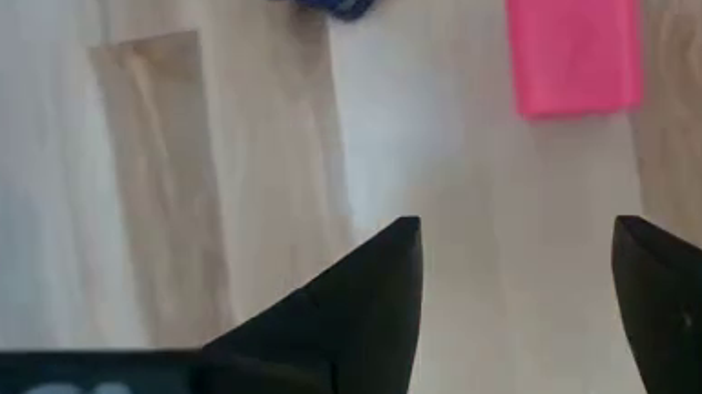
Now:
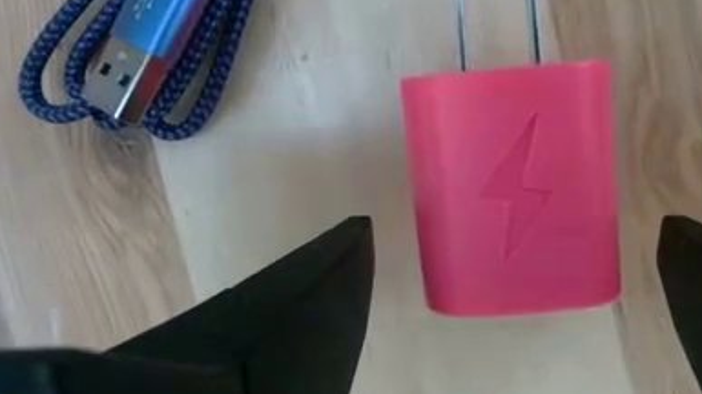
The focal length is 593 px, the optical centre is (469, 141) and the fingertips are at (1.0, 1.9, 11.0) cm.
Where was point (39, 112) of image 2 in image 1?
out of view
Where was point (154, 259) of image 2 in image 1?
[317, 106]
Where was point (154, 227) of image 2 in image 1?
[320, 83]
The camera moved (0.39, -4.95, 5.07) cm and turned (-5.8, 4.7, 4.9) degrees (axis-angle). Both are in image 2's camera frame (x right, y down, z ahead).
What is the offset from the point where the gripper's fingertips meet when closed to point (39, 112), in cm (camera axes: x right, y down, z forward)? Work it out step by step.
Match in image 1: out of view, so can't triangulate
Estimated depth: about 11.4 cm
Right of the camera = (x - centre x) * depth / focal length = (39 - 469) * 11.4 / 593 = -8.3 cm
Down from the camera = (y - centre y) * depth / focal length = (112 - 141) * 11.4 / 593 = -0.6 cm
Offset = (right, down, depth) - fingertips = (-8.3, -0.6, 11.4) - (1.0, 1.9, 11.0) = (-9.3, -2.5, 0.4) cm
Is that point where the fingertips would close? no
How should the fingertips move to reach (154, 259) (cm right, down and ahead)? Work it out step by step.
Match in image 1: (317, 106)
Lens distortion: small
Without the rotation = (317, 106) rotated by (5.8, -4.7, -4.9) degrees = (257, 59)
Shift in y = 59 - 259 = -200 px
Pixels from centre = 59 - 141 = -82 px
Depth = (focal length * move down - pixels from centre * move ahead) / shift = (593 * (-4.95) - (-82) * 5.07) / (-200) = (-2935.35 - (-415.74)) / (-200) = -2519.61 / (-200) = 12.6 cm
Right of the camera = (x - centre x) * depth / focal length = (154 - 469) * 12.6 / 593 = -6.7 cm
Down from the camera = (y - centre y) * depth / focal length = (259 - 141) * 12.6 / 593 = 2.5 cm
Offset = (right, down, depth) - fingertips = (-6.7, 2.5, 12.6) - (1.0, 1.9, 11.0) = (-7.7, 0.6, 1.6) cm
Is that point where the fingertips would close? no
